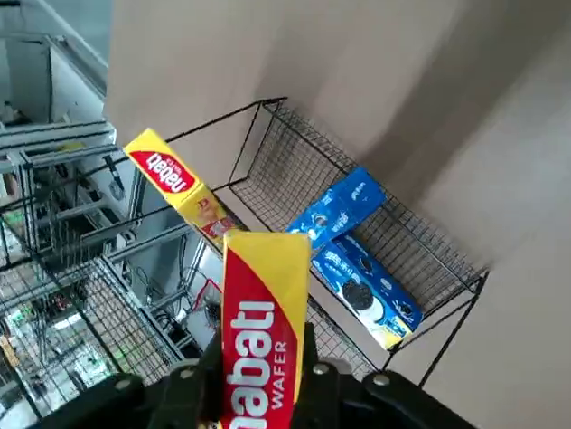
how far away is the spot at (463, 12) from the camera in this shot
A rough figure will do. 383 mm.
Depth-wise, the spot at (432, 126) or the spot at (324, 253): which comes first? The spot at (432, 126).
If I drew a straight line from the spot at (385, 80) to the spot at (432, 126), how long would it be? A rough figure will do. 87 mm.
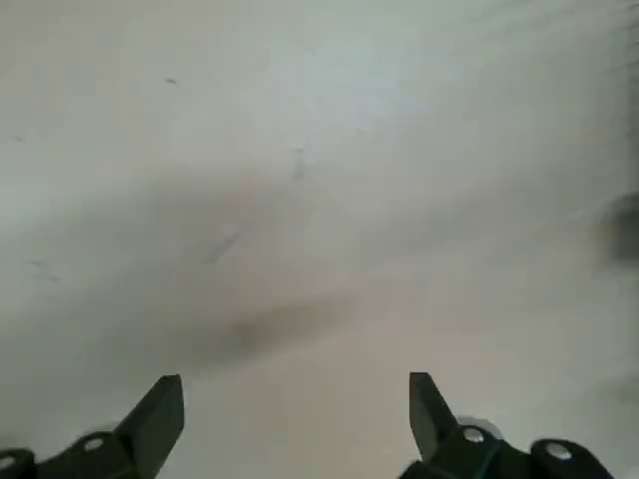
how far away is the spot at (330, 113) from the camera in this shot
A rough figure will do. 261 mm.
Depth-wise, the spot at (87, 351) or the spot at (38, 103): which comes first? The spot at (38, 103).
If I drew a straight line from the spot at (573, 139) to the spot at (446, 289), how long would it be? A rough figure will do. 147 mm.
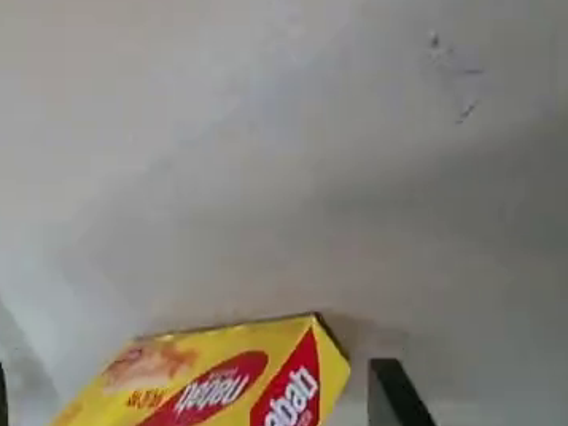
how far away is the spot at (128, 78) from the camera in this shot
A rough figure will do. 333 mm.
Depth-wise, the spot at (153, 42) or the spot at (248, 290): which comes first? The spot at (153, 42).
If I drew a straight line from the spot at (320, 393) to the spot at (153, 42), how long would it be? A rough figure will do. 196 mm.
